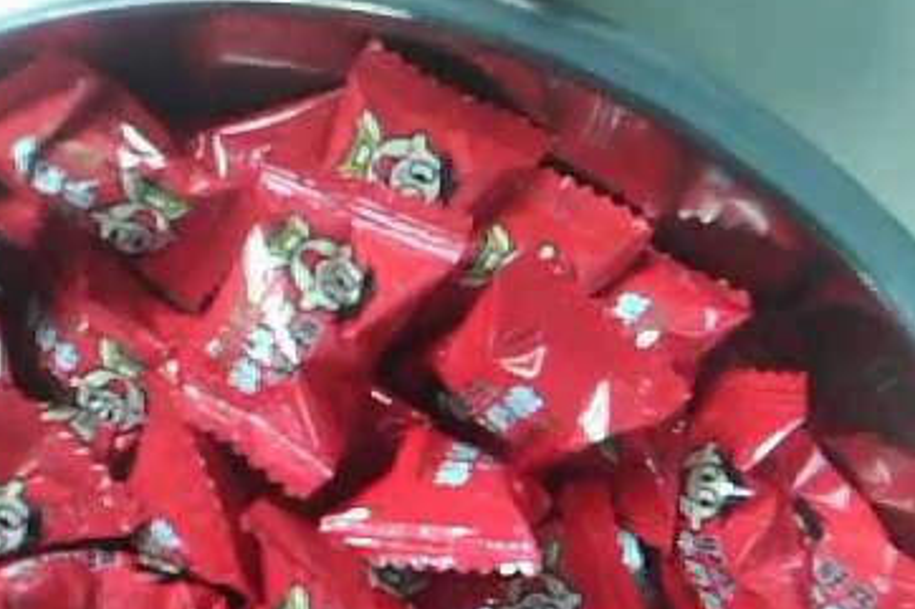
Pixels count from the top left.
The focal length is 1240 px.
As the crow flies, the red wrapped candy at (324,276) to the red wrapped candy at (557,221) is 0.04 m.
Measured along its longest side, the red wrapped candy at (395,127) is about 0.03 m.
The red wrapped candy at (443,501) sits 0.16 m from the camera.
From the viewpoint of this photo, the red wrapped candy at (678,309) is 0.18 m away.
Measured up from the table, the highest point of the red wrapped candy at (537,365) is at 0.04 m.
